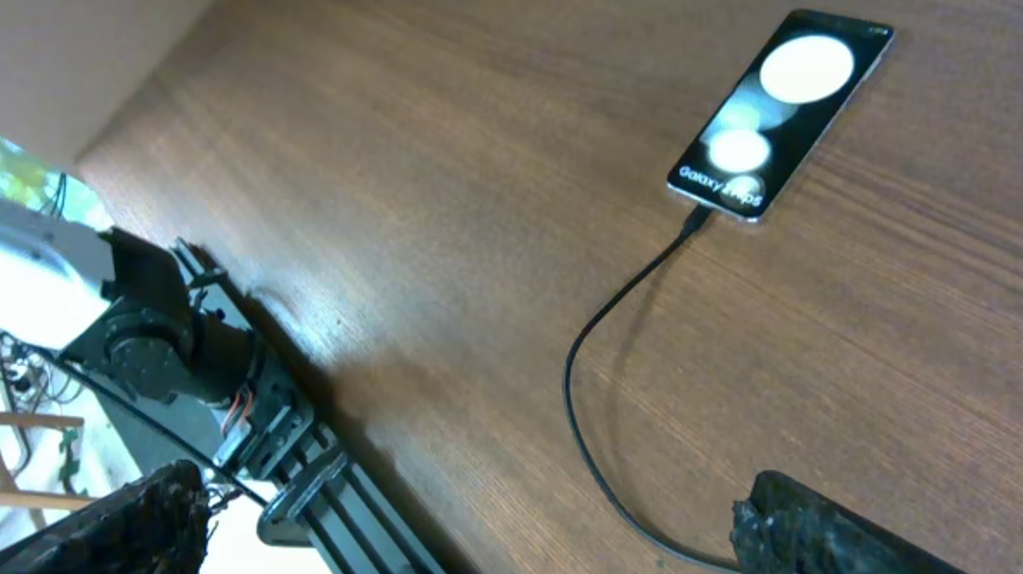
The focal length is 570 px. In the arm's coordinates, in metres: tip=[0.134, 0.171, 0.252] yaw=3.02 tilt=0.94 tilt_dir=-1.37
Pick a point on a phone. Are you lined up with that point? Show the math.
Phone: pixel (822, 52)
Spot straight below the gripper: (670, 538)
Offset right in the image ≈ 0.144 m
Offset up in the image ≈ 0.311 m
Image right, in the arm's axes = (cos(yaw), sin(yaw)) = (cos(3.02), sin(3.02)) = (-0.993, 0.121)
Image up, in the arm's axes = (-sin(yaw), cos(yaw)) = (-0.121, -0.993)
Move = offset right × image right + offset up × image up = 0.144 × (-0.993, 0.121) + 0.311 × (-0.121, -0.993) = (-0.181, -0.291) m
Target = tip + move = (0.134, 0.171) + (-0.181, -0.291) = (-0.047, -0.120) m
Length of the move = √((-0.181)² + (-0.291)²) = 0.343 m
Lined up (within 0.02 m)? 0.343 ≥ 0.02, so no
